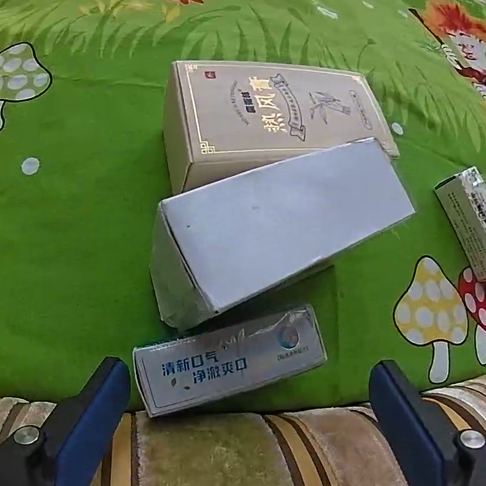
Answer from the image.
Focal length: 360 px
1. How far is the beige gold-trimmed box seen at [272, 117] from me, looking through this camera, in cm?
13.4 centimetres.
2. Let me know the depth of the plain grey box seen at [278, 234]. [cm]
10.4 centimetres.
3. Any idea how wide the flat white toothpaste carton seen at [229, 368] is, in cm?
2.4 centimetres.
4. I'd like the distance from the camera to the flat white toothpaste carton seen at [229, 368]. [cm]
12.3 centimetres.
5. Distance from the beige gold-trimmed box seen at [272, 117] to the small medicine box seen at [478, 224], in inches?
6.3 inches.
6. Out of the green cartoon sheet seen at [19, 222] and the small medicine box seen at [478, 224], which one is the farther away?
The small medicine box.
